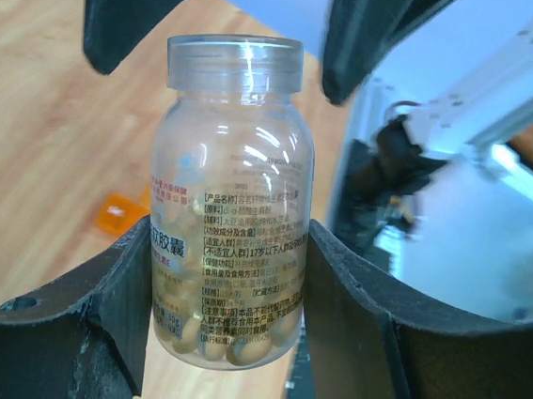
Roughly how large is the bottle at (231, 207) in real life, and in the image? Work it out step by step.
Actual span ~ 8.9 cm
Edges: (229, 369), (234, 35)
Apparent span = sqrt((234 - 229)**2 + (369 - 35)**2) = 334 px
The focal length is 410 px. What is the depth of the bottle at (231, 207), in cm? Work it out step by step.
Depth = focal length * actual span / apparent span = 410 * 8.9 / 334 = 10.9 cm
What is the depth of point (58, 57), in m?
0.519
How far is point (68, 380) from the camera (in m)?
0.062
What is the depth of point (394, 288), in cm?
8.6
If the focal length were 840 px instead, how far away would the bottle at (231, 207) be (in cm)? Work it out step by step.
Depth = focal length * actual span / apparent span = 840 * 8.9 / 334 = 22.4 cm
